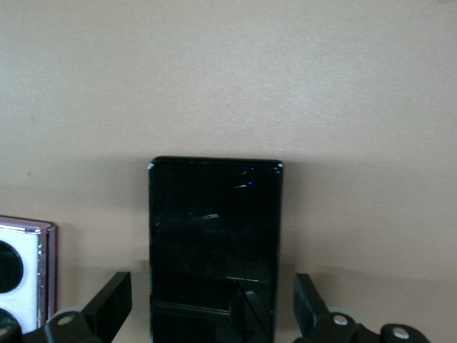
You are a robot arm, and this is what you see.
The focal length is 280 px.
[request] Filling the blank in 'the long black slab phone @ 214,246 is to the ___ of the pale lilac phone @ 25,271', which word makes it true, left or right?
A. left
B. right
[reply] B. right
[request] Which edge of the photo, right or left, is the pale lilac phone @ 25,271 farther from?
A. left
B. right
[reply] B. right
